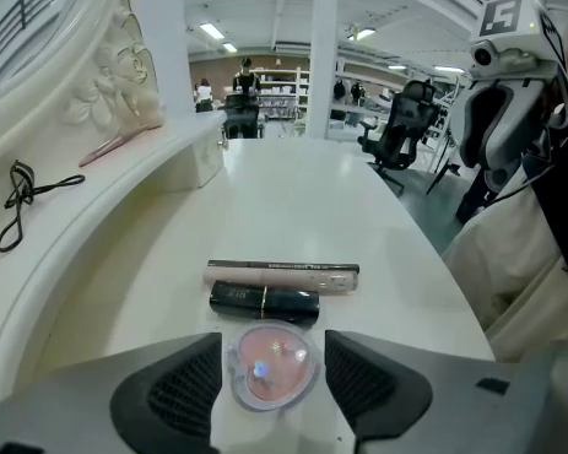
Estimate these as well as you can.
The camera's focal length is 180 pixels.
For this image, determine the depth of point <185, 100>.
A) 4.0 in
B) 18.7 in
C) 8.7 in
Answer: B) 18.7 in
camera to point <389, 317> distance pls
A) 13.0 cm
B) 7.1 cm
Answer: A) 13.0 cm
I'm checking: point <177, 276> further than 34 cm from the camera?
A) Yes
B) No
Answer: B) No
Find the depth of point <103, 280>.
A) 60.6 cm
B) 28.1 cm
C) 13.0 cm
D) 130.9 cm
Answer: C) 13.0 cm
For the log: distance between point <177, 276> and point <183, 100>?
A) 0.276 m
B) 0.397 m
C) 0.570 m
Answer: C) 0.570 m
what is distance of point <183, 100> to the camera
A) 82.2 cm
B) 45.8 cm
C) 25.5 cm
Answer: B) 45.8 cm
